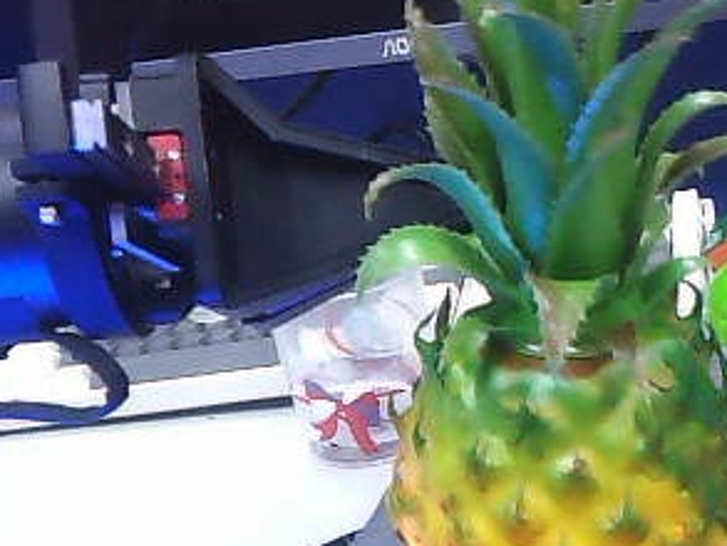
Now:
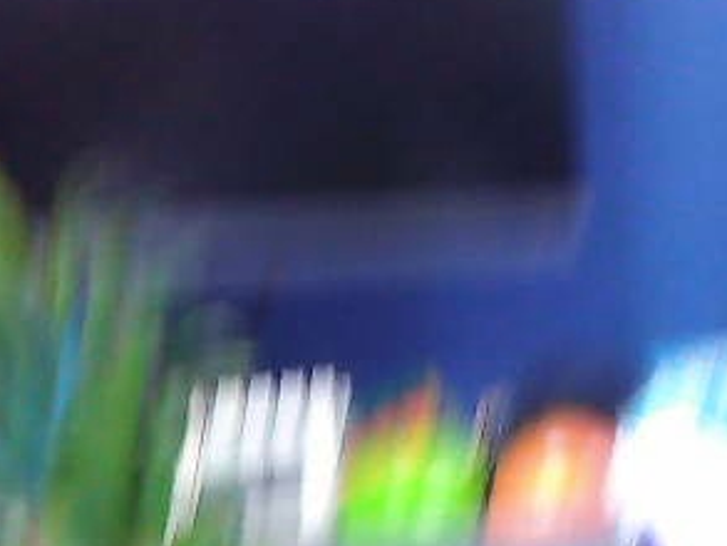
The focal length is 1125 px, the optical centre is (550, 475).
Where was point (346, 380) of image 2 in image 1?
[708, 201]
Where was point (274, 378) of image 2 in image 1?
hidden
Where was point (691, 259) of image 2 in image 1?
out of view
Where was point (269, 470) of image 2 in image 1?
hidden
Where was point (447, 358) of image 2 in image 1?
out of view
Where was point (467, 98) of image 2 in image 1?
out of view
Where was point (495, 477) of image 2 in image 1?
out of view
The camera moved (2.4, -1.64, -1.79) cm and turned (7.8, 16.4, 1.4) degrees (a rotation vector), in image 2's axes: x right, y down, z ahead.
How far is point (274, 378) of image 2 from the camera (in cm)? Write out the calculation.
Same point in image 1: hidden, so can't triangulate
Depth ≈ 77.1 cm
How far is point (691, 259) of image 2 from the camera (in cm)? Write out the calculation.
Same point in image 1: out of view, so can't triangulate
Depth ≈ 74.6 cm
